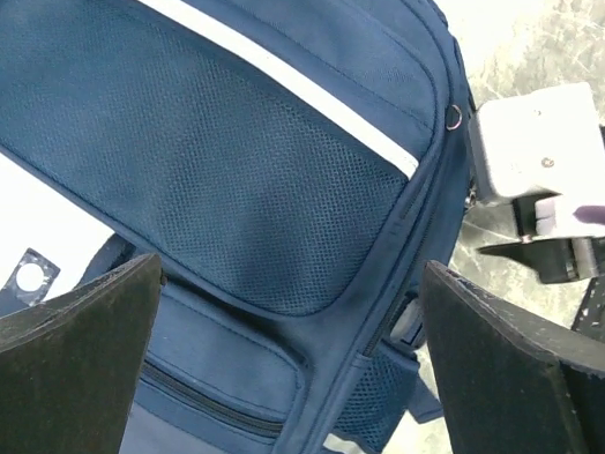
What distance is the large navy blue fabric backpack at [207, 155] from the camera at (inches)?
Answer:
Around 8.8 in.
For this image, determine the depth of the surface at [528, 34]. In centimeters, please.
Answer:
That's 38.6 cm.
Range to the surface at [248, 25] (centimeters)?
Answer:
Maybe 21.8 cm.
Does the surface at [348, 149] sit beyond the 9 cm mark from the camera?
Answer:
yep
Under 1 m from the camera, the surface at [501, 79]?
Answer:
yep
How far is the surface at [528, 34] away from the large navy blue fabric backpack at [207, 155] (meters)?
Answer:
Looks like 0.322 m.
